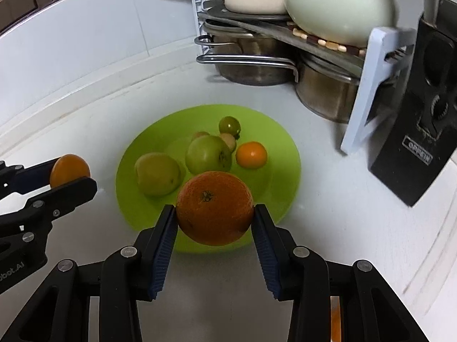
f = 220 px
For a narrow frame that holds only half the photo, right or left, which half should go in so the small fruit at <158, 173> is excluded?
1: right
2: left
1

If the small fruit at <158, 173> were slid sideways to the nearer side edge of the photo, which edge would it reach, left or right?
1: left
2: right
1

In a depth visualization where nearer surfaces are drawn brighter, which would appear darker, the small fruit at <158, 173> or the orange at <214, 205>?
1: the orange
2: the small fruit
2

